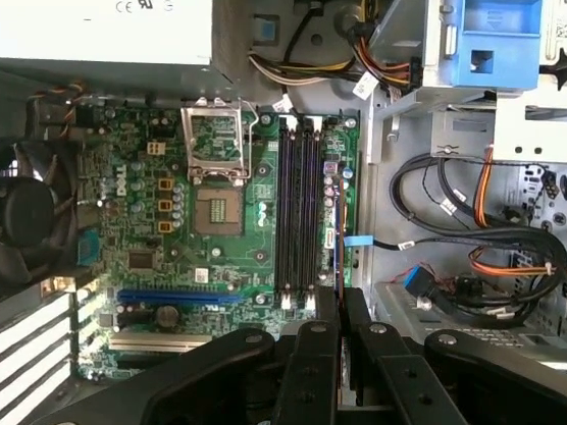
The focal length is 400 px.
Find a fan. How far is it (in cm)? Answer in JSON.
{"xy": [31, 226], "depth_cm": 25.1}
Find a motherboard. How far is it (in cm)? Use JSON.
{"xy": [225, 208], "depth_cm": 34.6}
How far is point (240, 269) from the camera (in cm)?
35.4
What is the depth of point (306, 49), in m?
0.34
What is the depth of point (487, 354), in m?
0.10
